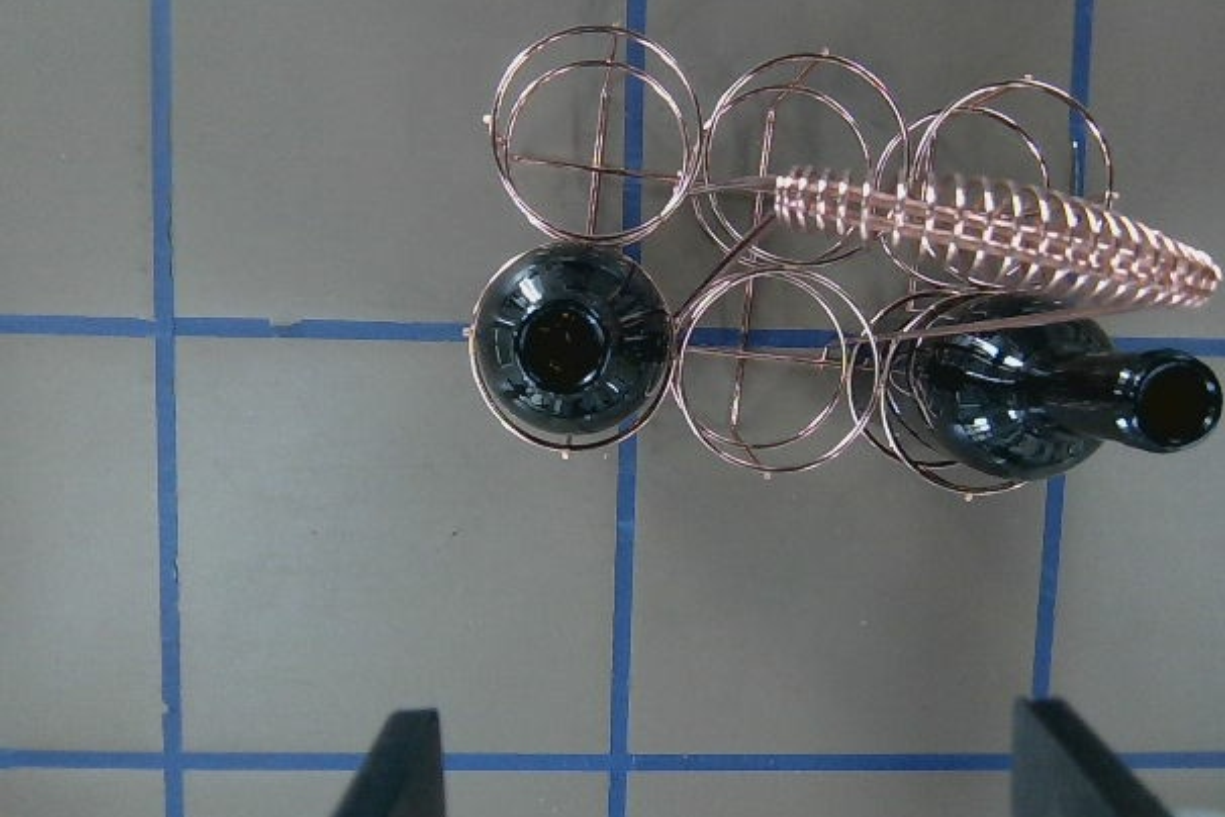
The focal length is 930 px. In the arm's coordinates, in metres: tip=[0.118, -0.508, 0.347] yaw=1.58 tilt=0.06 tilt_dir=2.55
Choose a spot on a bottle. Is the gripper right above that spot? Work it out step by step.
Bottle: at (573, 326)
Spot straight below the gripper: (653, 458)
Error right in the image ≈ -0.028 m
Error up in the image ≈ 0.069 m
Image right, in the arm's axes = (cos(yaw), sin(yaw)) = (cos(1.58), sin(1.58)) = (-0.009, 1.000)
Image up, in the arm's axes = (-sin(yaw), cos(yaw)) = (-1.000, -0.009)
Move = error right · image right + error up · image up = -0.028 · (-0.009, 1.000) + 0.069 · (-1.000, -0.009) = (-0.069, -0.029) m
New position = tip + move = (0.118, -0.508) + (-0.069, -0.029) = (0.049, -0.537) m
Length of the move = √((-0.069)² + (-0.029)²) = 0.075 m
Lined up (within 0.02 m)? 0.075 ≥ 0.02, so no
